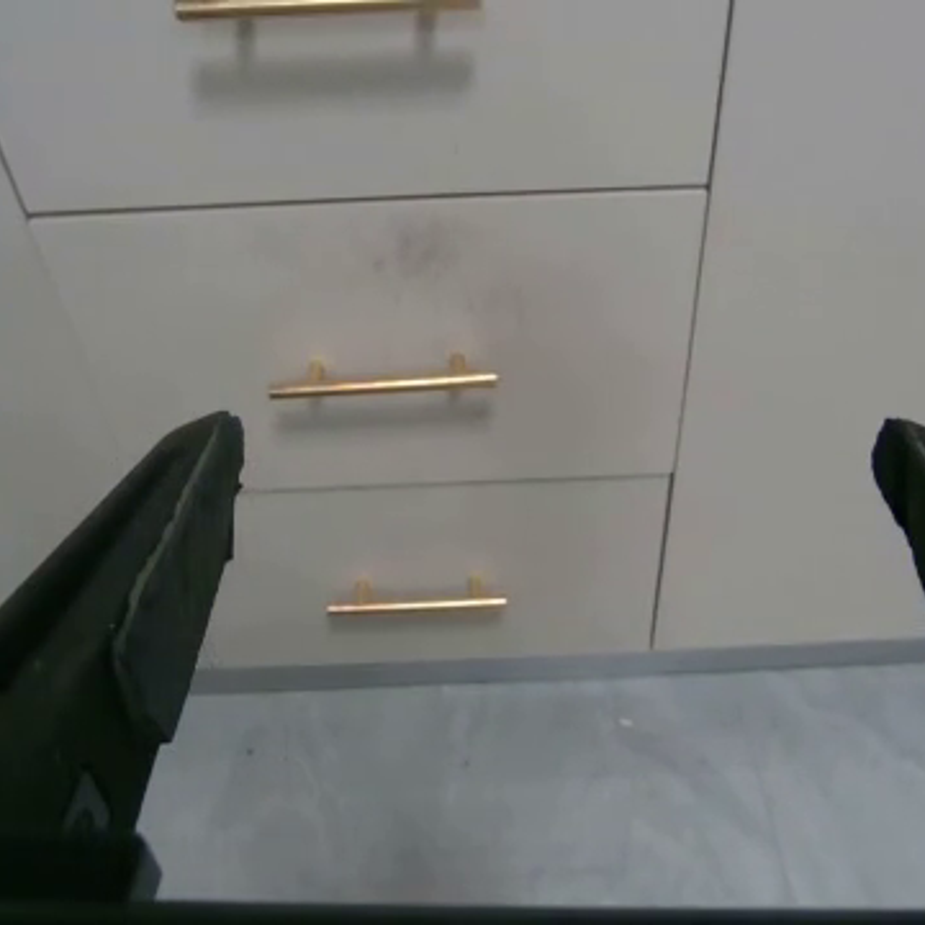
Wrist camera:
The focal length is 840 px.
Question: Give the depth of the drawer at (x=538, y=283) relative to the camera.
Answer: 0.532 metres

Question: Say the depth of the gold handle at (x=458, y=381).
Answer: 0.559 metres

